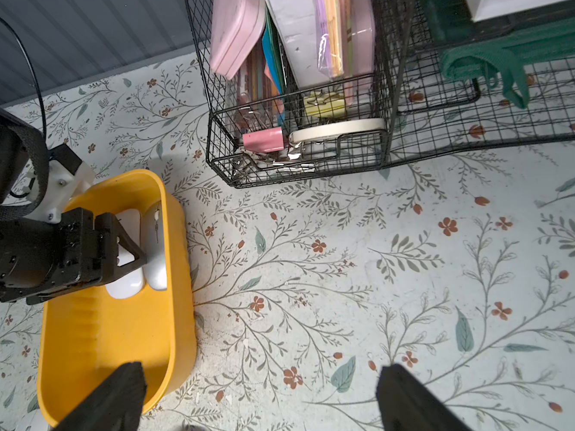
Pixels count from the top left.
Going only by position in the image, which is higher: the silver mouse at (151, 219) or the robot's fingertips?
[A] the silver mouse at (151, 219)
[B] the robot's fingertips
[A] the silver mouse at (151, 219)
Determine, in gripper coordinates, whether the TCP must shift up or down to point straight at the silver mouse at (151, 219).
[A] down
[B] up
[A] down
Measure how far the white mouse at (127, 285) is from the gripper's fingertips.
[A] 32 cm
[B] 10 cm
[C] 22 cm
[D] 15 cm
[A] 32 cm
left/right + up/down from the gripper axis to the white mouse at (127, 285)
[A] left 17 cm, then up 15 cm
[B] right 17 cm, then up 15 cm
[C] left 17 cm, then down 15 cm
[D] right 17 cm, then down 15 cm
[C] left 17 cm, then down 15 cm
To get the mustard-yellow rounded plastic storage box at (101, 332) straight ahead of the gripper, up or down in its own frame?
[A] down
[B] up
[A] down
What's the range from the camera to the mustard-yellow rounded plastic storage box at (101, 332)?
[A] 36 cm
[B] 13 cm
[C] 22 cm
[A] 36 cm
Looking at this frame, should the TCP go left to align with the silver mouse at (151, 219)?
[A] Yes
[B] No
[A] Yes
